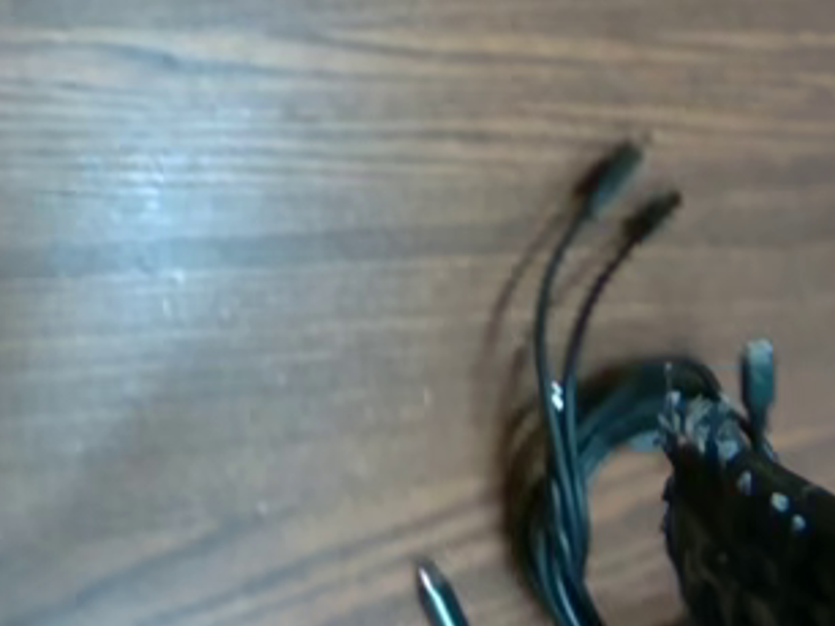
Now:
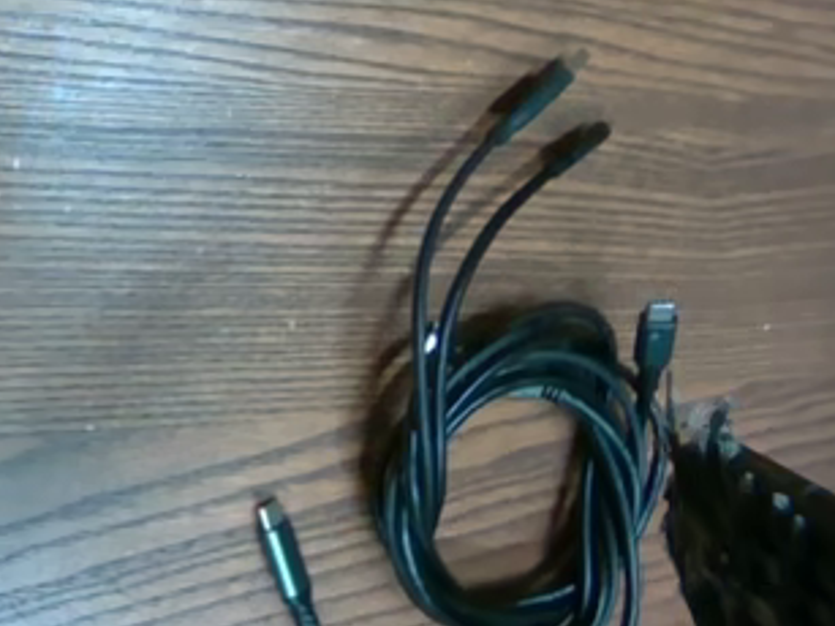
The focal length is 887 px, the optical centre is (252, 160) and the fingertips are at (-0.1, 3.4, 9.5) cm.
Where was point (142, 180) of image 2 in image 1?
[286, 282]
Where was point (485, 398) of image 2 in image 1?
[609, 452]
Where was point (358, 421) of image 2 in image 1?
[497, 485]
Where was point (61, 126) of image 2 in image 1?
[214, 241]
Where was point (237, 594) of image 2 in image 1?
out of view
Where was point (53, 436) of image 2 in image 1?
[231, 519]
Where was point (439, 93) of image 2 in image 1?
[527, 182]
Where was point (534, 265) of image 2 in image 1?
[632, 326]
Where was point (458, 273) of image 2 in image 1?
[570, 341]
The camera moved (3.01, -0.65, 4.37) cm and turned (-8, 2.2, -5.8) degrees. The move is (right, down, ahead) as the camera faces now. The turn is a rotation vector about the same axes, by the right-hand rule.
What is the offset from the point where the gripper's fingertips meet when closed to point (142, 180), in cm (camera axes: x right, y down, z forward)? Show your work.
Match in image 1: (286, 282)
Lens distortion: small
With the camera's turn undone = (286, 282) rotated by (8, -2.2, 5.8) degrees = (246, 159)
Shift in x = 246 − 142 = 104 px
Pixels from centre = 246 − 252 = -6 px
Depth = (focal length × move right − pixels from centre × move ahead) / shift = (887 × 3.01 − (-6) × 4.37) / 104 = (2669.87 − (-26.22)) / 104 = 2696.09 / 104 = 25.9 cm
Right of the camera = (x − centre x) × depth / focal length = (142 − 252) × 25.9 / 887 = -3.2 cm
Down from the camera = (y − centre y) × depth / focal length = (180 − 160) × 25.9 / 887 = 0.6 cm
From the fingertips = (right, down, depth) − fingertips = (-3.2, 0.6, 25.9) − (-0.1, 3.4, 9.5) = (-3.1, -2.8, 16.4) cm
Would the fingertips close on that exact spot? no
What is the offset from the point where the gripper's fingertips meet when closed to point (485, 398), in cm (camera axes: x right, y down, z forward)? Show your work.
Match in image 1: (609, 452)
Lens distortion: small
With the camera's turn undone = (609, 452) rotated by (8, -2.2, 5.8) degrees = (534, 348)
Shift in y = 348 − 398 = -50 px
Pixels from centre = 348 − 160 = 188 px
Depth = (focal length × move down − pixels from centre × move ahead) / shift = (887 × (-0.65) − 188 × 4.37) / (-50) = (-576.55 − 821.56) / (-50) = -1398.11 / (-50) = 28.0 cm
Right of the camera = (x − centre x) × depth / focal length = (485 − 252) × 28.0 / 887 = 7.4 cm
Down from the camera = (y − centre y) × depth / focal length = (398 − 160) × 28.0 / 887 = 7.5 cm
From the fingertips = (right, down, depth) − fingertips = (7.4, 7.5, 28.0) − (-0.1, 3.4, 9.5) = (7.5, 4.1, 18.5) cm
Would the fingertips close on that exact spot? no
